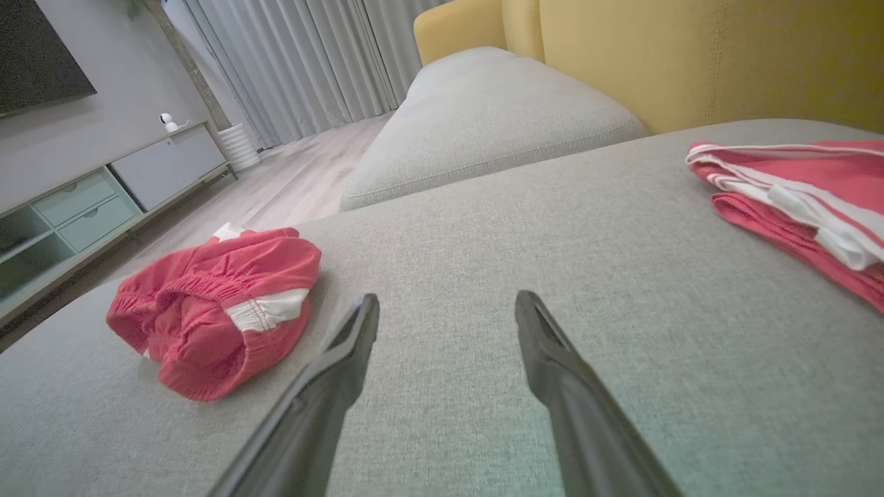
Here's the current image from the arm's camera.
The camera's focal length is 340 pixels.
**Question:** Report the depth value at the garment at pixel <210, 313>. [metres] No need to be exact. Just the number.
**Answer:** 0.21

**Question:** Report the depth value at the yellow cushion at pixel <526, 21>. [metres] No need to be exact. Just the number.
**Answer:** 1.40

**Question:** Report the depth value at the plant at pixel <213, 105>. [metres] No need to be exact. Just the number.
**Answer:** 2.91

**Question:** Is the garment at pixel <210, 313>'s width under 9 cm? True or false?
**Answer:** false

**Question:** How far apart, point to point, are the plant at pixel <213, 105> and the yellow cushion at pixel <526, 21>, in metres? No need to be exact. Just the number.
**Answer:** 2.83

